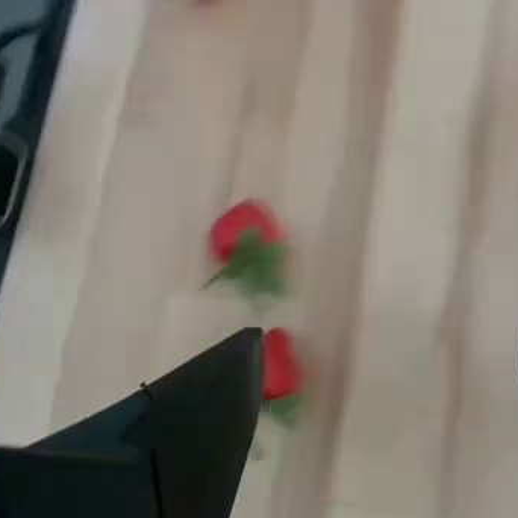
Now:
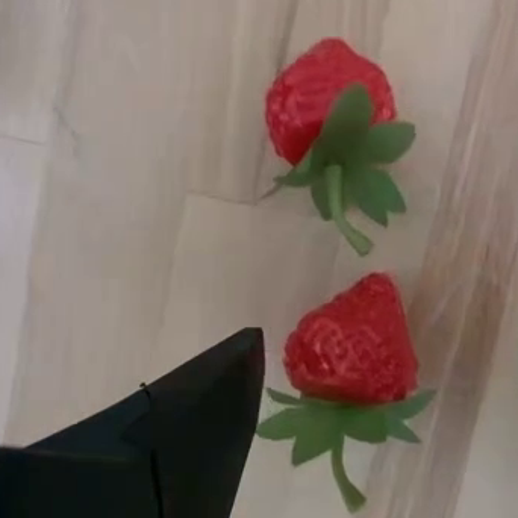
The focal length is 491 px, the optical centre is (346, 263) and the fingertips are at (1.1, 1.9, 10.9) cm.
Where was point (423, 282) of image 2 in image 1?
[305, 330]
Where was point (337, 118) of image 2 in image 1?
[244, 239]
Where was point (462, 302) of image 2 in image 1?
[329, 341]
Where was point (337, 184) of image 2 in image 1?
[248, 275]
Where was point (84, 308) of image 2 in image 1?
[98, 367]
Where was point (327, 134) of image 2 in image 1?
[241, 248]
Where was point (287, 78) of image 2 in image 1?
[223, 219]
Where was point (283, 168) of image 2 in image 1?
[217, 269]
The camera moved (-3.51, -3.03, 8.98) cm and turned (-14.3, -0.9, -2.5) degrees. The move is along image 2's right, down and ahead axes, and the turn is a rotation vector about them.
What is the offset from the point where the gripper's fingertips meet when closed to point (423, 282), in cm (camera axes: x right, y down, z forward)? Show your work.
In image 1: (305, 330)
Lens distortion: small
Without the rotation = (305, 330) rotated by (14.3, 0.9, 2.5) degrees = (313, 205)
Disparity in x = 313 - 423 = -110 px
Pixels from centre = 313 - 346 = -33 px
Depth = (focal length * move right - pixels from centre * move ahead) / disparity = (491 * (-3.51) - (-33) * 8.98) / (-110) = (-1723.41 - (-296.34)) / (-110) = -1427.07 / (-110) = 13.0 cm
Right of the camera = (x - centre x) * depth / focal length = (423 - 346) * 13.0 / 491 = 2.0 cm
Down from the camera = (y - centre y) * depth / focal length = (282 - 263) * 13.0 / 491 = 0.5 cm
From the fingertips = (right, down, depth) - fingertips = (2.0, 0.5, 13.0) - (1.1, 1.9, 10.9) = (0.9, -1.4, 2.1) cm
Between the fingers? no
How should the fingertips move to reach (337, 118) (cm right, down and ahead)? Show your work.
In image 1: (244, 239)
Lens distortion: small
Without the rotation = (244, 239) rotated by (14.3, 0.9, 2.5) degrees = (252, 108)
Disparity in x = 252 - 337 = -85 px
Pixels from centre = 252 - 346 = -94 px
Depth = (focal length * move right - pixels from centre * move ahead) / disparity = (491 * (-3.51) - (-94) * 8.98) / (-85) = (-1723.41 - (-844.12)) / (-85) = -879.29 / (-85) = 10.3 cm
Right of the camera = (x - centre x) * depth / focal length = (337 - 346) * 10.3 / 491 = -0.2 cm
Down from the camera = (y - centre y) * depth / focal length = (118 - 263) * 10.3 / 491 = -3.0 cm
From the fingertips = (right, down, depth) - fingertips = (-0.2, -3.0, 10.3) - (1.1, 1.9, 10.9) = (-1.3, -4.9, -0.6) cm
Between the fingers? no
